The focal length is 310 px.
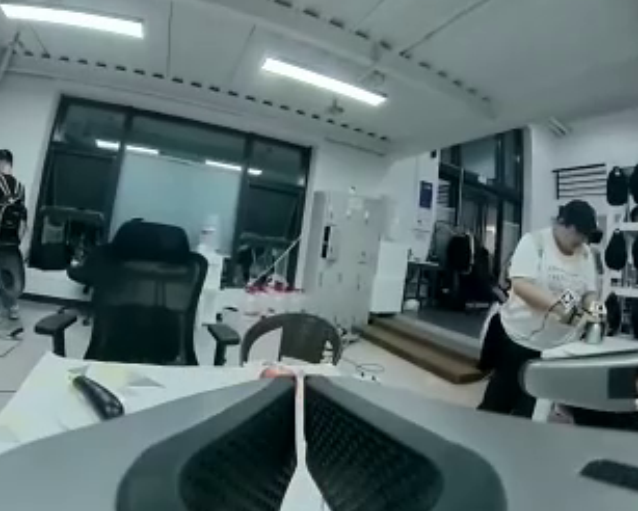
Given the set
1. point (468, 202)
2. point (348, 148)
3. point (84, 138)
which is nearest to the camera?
point (84, 138)

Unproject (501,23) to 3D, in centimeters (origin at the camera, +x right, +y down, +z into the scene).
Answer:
(145.1, -174.2, 187.6)

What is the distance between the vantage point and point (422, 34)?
2186mm

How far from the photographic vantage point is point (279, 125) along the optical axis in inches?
156.90

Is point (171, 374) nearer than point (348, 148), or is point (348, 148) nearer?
point (171, 374)

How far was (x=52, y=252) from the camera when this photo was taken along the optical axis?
3.065 metres

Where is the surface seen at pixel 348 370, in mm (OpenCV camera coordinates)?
(266, 1037, 2760)

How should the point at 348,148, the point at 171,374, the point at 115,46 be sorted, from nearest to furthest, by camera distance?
the point at 171,374, the point at 115,46, the point at 348,148

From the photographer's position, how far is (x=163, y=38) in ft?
7.870

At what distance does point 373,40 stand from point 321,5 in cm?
59.2

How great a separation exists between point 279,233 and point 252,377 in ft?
12.579

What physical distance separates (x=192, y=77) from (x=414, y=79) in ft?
8.293

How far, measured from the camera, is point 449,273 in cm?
512.3

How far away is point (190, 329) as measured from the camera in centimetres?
131.0

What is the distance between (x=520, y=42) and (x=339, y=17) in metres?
1.531

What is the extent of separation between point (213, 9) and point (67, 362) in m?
2.389

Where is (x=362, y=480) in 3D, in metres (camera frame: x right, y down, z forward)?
(0.013, 0.062, 0.078)

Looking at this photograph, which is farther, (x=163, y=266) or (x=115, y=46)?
(x=115, y=46)

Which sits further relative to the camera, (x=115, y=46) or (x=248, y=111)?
(x=248, y=111)

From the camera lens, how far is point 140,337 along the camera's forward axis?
3.932 ft

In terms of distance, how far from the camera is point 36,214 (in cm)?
295.9

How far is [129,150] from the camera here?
348.8cm

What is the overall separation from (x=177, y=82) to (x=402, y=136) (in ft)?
10.664
